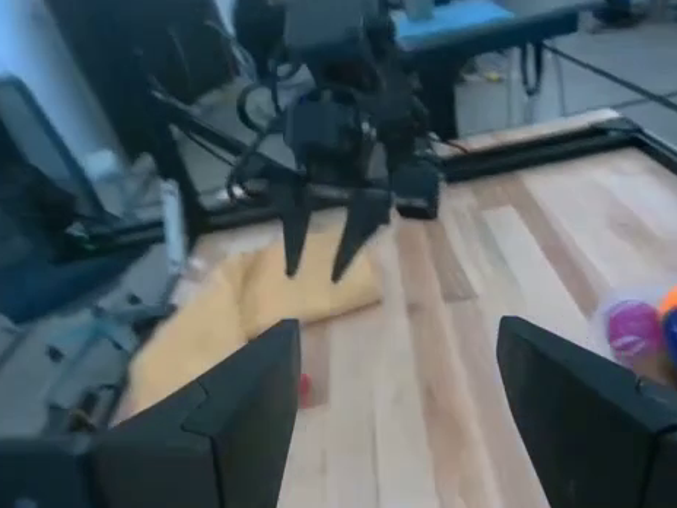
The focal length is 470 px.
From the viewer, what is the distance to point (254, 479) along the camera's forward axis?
74 millimetres

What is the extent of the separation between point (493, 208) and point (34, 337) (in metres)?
2.403

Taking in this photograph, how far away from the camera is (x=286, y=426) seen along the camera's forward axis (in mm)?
92

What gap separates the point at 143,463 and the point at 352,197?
0.361 meters

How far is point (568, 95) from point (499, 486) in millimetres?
3694

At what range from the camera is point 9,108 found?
174.5 cm

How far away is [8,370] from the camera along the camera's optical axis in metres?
2.152

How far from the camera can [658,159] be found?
680 mm

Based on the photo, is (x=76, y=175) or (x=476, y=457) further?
(x=76, y=175)

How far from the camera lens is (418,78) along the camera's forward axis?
109.4 centimetres

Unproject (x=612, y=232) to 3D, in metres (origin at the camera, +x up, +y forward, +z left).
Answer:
(0.026, 0.567, -0.335)

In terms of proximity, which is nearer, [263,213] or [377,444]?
[377,444]

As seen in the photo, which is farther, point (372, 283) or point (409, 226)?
point (409, 226)

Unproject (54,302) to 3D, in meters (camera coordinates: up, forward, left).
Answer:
(-0.162, 1.605, 0.943)

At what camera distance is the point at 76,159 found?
6.091 feet

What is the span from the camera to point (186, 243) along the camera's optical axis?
764 millimetres

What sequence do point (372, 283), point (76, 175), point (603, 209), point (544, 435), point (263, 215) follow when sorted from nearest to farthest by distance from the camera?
1. point (544, 435)
2. point (372, 283)
3. point (603, 209)
4. point (263, 215)
5. point (76, 175)

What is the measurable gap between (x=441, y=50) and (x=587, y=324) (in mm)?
808

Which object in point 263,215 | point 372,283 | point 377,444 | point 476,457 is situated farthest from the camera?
point 263,215

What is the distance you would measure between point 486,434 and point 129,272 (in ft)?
4.742

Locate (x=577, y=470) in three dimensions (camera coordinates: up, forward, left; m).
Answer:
(-0.034, 0.073, -0.038)

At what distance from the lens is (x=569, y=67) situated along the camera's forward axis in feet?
12.856

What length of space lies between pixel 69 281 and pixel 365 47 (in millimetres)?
1562
